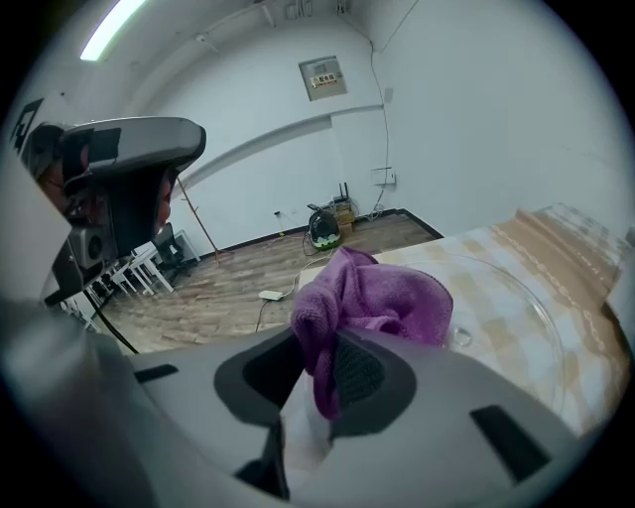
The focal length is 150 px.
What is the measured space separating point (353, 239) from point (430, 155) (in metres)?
1.179

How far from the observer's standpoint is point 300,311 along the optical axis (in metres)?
0.086

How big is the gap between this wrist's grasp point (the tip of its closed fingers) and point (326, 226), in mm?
1525

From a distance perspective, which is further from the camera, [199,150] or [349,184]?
[349,184]

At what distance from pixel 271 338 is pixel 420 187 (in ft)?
6.210

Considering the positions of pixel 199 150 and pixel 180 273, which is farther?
pixel 180 273

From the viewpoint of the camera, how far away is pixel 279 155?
5.753 feet

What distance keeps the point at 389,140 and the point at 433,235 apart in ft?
4.162

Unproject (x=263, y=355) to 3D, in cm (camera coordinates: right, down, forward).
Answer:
(-2.7, 5.2, 6.4)

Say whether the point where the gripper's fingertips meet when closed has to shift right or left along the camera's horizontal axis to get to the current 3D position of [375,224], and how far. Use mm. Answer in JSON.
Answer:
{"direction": "right", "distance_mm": 783}

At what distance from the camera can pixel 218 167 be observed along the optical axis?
5.920 ft

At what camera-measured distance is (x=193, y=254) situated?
2556mm

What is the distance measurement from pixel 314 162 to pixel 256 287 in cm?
168.8

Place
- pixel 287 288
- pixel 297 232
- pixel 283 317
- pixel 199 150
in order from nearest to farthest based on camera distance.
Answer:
pixel 199 150
pixel 283 317
pixel 287 288
pixel 297 232

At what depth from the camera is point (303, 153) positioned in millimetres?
1737

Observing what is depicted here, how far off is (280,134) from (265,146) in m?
0.251

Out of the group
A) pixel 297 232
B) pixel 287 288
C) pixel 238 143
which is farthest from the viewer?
pixel 297 232

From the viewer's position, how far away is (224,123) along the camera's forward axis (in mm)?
1410

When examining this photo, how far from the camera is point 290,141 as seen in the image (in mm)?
1657

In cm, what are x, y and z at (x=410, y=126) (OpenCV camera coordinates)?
(95.4, -128.0, 111.0)

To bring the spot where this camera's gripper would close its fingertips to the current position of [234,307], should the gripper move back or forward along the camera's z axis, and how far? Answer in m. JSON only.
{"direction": "forward", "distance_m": 1.214}

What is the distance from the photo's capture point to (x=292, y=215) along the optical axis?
2.211 m

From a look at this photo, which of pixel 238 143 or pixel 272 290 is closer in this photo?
pixel 272 290

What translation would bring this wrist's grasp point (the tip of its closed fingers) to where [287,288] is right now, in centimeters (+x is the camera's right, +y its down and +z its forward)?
(-26.8, 28.7, 125.9)

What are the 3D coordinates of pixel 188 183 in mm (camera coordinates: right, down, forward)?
(-2126, -1141, 1897)

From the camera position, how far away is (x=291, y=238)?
223.6 centimetres

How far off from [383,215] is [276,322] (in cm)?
191.6
